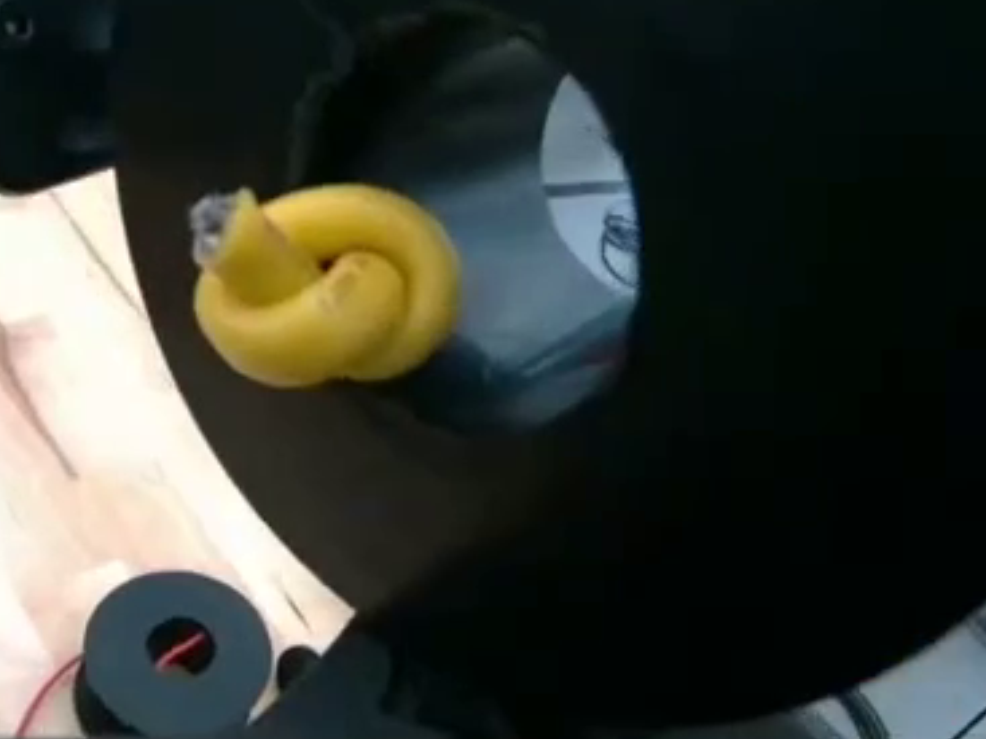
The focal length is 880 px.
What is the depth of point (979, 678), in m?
1.74
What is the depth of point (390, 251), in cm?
6.1
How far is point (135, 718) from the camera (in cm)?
29.0
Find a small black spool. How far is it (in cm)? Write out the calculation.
Position in the image: (167, 605)
Opposite edges: (84, 655), (272, 655)
Size in pixels = 272 - 84 = 188 px
Actual size ≈ 6.6 cm
Distance = focal length * actual size / size in pixels = 880 * 6.6 / 188 = 30.9 cm
